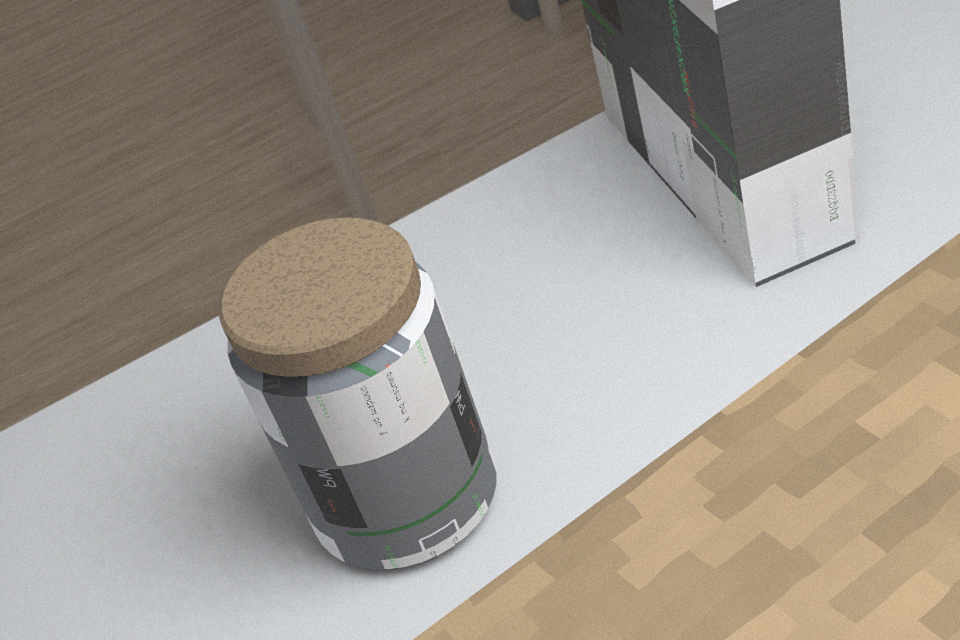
hey which is further back, the spot at (672, 123) or the spot at (825, 561) Answer: The spot at (672, 123).
distance camera the spot at (419, 521)
Answer in centimetres. Answer: 55.2 centimeters.
Camera distance of the jar located at (360, 391), in centimetres? Answer: 50.4 centimeters.
Please tell me the depth of the spot at (336, 329) as seen from the camera. Answer in centimetres. Answer: 49.4 centimeters.
